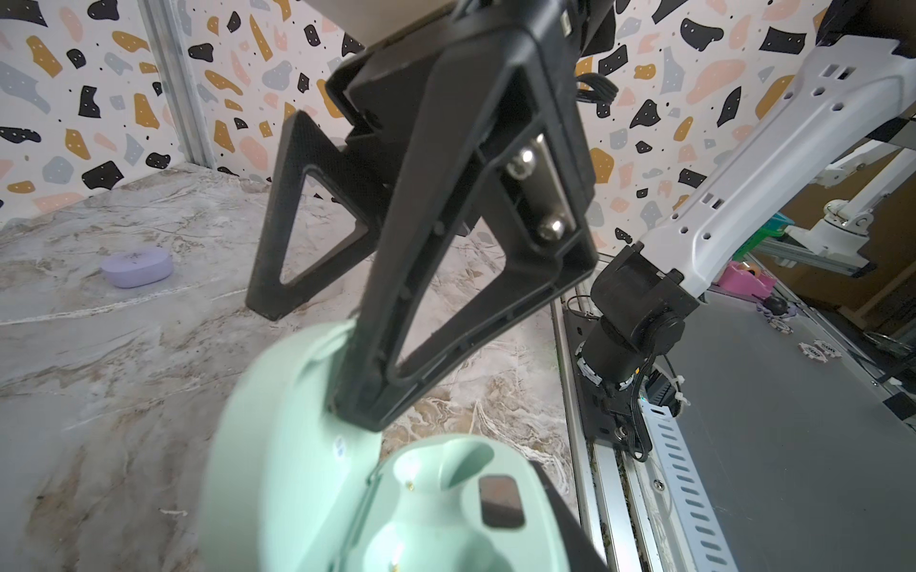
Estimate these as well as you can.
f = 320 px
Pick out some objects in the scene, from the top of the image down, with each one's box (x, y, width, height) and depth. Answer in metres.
purple oval case: [100, 246, 73, 42], 0.363 m
pink plastic container: [717, 261, 60, 37], 0.642 m

